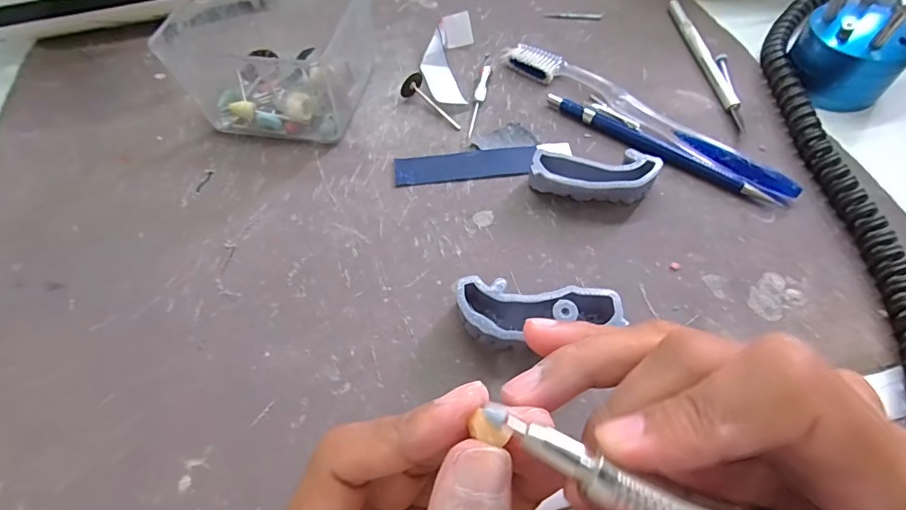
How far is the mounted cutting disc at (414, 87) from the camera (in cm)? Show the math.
Edge pixels: (414, 72), (457, 131)
Physical size across the view ≈ 4.5 cm
Size in the image = √((457 − 414)² + (131 − 72)²) = 73 px
Focal length ≈ 470 px
Distance from the camera = focal length × physical size ÷ size in the image = 470 × 4.5 ÷ 73 = 29.0 cm
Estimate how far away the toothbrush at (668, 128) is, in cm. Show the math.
Edge pixels: (507, 49), (798, 194)
Physical size across the view ≈ 19.5 cm
Size in the image = √((798 − 507)² + (194 − 49)²) = 325 px
Distance from the camera = focal length × physical size ÷ size in the image = 470 × 19.5 ÷ 325 = 28.2 cm
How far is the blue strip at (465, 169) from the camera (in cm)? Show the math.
Edge pixels: (394, 173), (532, 159)
Physical size across the view ≈ 7.9 cm
Size in the image = √((532 − 394)² + (173 − 159)²) = 139 px
Distance from the camera = focal length × physical size ÷ size in the image = 470 × 7.9 ÷ 139 = 26.7 cm
